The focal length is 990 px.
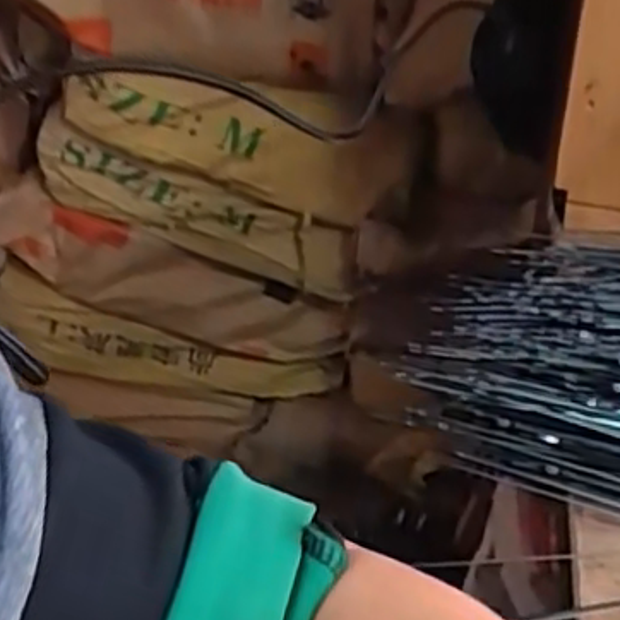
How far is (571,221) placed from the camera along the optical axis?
0.716 m

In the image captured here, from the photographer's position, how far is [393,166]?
1147mm

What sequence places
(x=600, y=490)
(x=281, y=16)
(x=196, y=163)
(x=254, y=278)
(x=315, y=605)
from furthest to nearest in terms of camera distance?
1. (x=254, y=278)
2. (x=196, y=163)
3. (x=281, y=16)
4. (x=600, y=490)
5. (x=315, y=605)

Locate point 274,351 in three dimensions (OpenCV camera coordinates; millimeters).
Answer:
(-54, 64, 1514)

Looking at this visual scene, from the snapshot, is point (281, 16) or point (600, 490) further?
point (281, 16)

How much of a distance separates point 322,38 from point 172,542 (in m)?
0.915

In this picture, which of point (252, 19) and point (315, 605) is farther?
point (252, 19)

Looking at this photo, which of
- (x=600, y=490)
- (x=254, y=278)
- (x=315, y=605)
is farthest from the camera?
(x=254, y=278)

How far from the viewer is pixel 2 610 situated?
9.40 inches

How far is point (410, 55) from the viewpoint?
1039 millimetres

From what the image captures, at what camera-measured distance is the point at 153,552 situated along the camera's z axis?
0.275 meters

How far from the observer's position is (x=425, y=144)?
121.9 cm

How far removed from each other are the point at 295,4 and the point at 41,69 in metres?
0.506

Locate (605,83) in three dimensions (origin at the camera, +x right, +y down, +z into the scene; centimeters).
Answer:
(19.9, -15.3, 67.0)

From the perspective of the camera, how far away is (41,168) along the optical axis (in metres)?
1.404

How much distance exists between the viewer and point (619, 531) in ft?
1.660

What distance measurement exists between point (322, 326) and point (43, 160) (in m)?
0.467

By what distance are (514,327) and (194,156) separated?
784mm

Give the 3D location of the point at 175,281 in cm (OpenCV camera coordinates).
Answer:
(-20.3, -4.3, 149.0)

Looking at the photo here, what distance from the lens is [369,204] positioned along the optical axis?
3.963ft

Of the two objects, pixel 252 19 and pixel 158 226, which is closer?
pixel 252 19

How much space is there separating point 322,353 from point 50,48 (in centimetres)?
60.5

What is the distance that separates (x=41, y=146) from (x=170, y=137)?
22.6 cm
